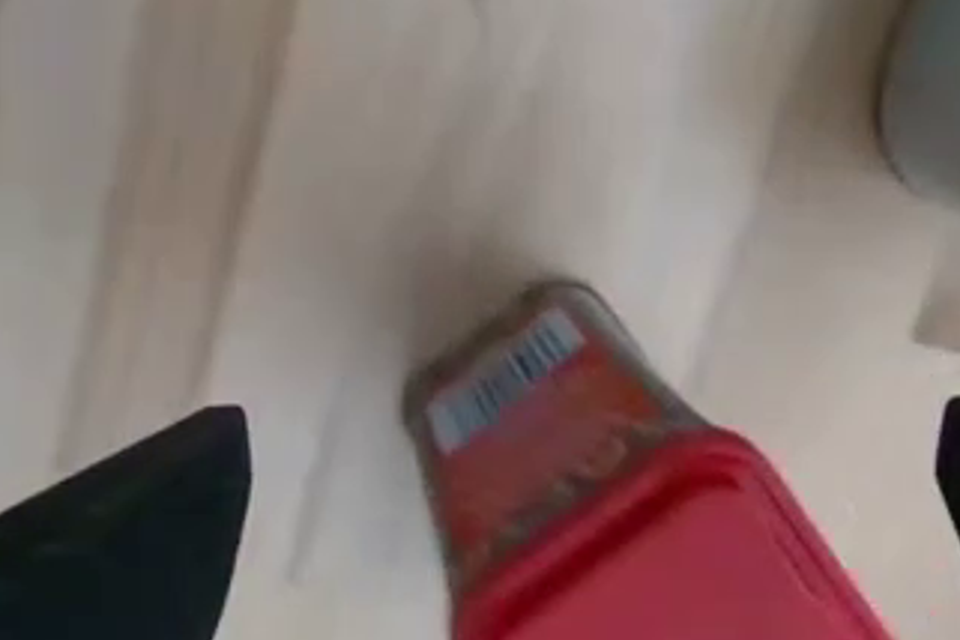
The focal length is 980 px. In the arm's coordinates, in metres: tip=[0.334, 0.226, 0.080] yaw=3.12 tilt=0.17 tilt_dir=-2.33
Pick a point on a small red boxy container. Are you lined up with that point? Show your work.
Small red boxy container: pixel (650, 578)
Where the gripper would land: (502, 291)
Gap right in the image: about 0.009 m
Gap up in the image: about -0.018 m
Image right, in the arm's axes = (cos(yaw), sin(yaw)) = (cos(3.12), sin(3.12)) = (-1.000, 0.022)
Image up, in the arm's axes = (-sin(yaw), cos(yaw)) = (-0.022, -1.000)
Move = gap right * image right + gap up * image up = 0.009 * (-1.000, 0.022) + (-0.018) * (-0.022, -1.000) = (-0.009, 0.018) m
New position = tip + move = (0.334, 0.226) + (-0.009, 0.018) = (0.325, 0.244) m
Length of the move = sqrt((-0.009)^2 + 0.018^2) = 0.02012 m
Lined up (within 0.02 m)? 0.02012 >= 0.02, so no
